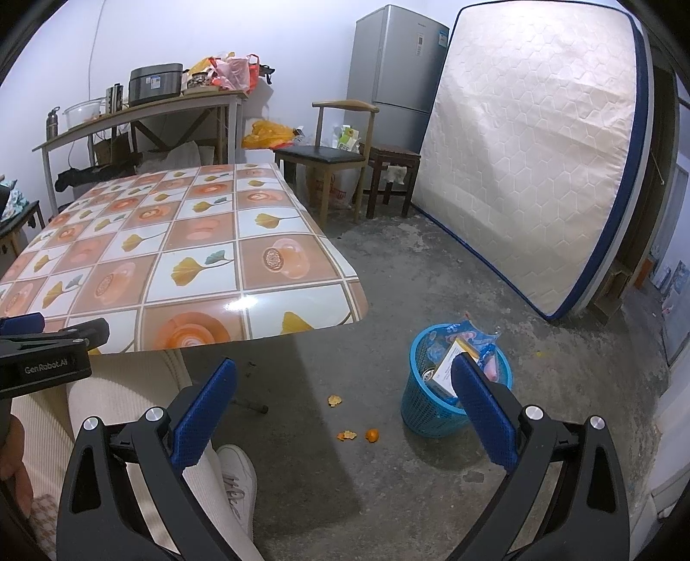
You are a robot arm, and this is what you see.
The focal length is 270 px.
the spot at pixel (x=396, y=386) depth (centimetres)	70.5
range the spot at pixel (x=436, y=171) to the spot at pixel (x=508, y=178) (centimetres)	61.1
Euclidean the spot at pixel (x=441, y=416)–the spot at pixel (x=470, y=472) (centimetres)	23.4
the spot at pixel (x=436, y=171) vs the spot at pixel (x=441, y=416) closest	spot at pixel (x=441, y=416)
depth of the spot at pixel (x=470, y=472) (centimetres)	48.9
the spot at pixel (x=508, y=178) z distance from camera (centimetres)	113.7
